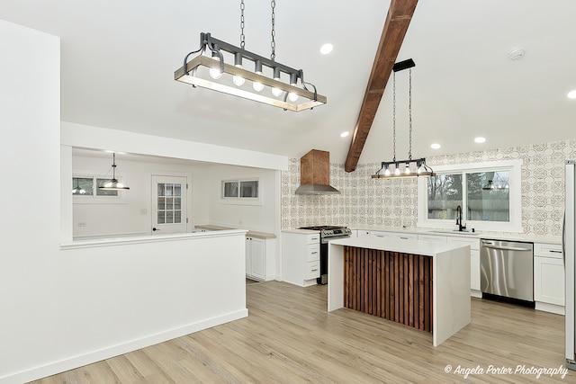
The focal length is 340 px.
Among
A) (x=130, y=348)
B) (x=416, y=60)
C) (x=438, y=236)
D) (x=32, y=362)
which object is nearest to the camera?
(x=32, y=362)

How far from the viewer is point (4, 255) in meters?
2.55

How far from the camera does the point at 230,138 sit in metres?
4.89

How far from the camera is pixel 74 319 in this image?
288 cm

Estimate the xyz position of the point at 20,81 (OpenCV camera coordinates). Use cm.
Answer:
(-211, -87, 265)

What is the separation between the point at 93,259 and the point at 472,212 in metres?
5.44

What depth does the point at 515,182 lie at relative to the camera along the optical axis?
5023mm

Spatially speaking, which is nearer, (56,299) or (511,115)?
(56,299)

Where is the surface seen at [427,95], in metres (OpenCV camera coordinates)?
(1.89, -1.31, 4.59)

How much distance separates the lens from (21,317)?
2621 mm

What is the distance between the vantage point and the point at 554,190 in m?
4.66

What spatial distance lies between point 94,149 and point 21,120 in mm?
1249

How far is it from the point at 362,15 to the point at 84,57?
2.65 meters

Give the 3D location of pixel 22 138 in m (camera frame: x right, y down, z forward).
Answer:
(-2.10, -0.43, 2.65)

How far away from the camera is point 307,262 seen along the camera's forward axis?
5527 millimetres

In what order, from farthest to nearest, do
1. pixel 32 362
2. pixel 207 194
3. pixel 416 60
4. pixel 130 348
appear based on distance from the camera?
pixel 207 194 → pixel 416 60 → pixel 130 348 → pixel 32 362

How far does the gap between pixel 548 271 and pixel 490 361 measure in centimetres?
203

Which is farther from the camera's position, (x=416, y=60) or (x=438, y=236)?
(x=438, y=236)

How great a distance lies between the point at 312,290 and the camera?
5.36 meters

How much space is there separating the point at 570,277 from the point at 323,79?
3.19 m

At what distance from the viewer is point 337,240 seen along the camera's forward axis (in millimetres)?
4312

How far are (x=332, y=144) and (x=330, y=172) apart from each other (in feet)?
2.70

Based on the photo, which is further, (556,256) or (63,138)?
(556,256)
